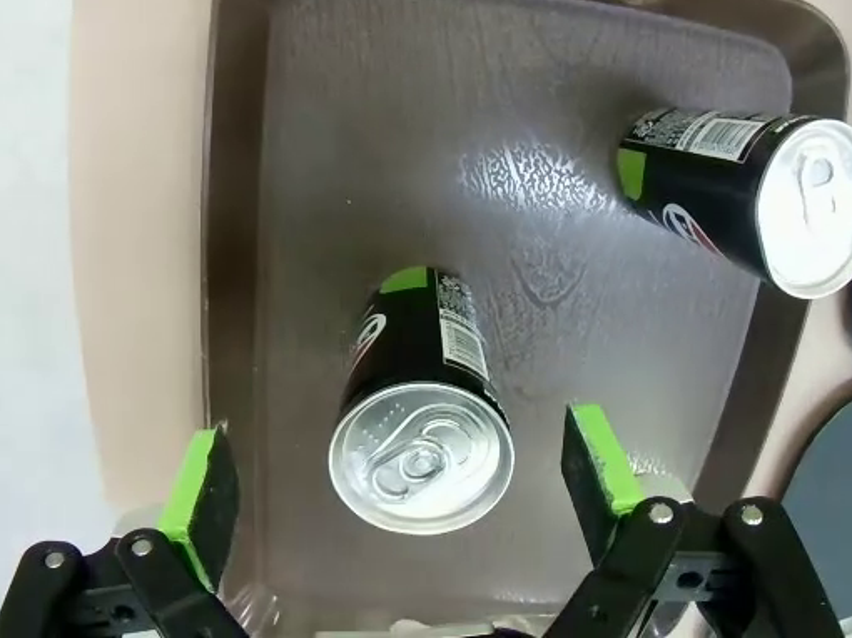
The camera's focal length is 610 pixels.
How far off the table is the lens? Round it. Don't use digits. twenty-six centimetres
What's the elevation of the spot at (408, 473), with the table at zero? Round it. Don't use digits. twelve centimetres
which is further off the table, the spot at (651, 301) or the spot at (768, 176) the spot at (768, 176)
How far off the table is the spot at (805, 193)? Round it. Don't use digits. twelve centimetres
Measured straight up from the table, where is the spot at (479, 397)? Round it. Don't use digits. twelve centimetres
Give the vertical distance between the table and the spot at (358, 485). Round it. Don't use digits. twelve centimetres
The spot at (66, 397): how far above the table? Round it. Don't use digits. zero centimetres
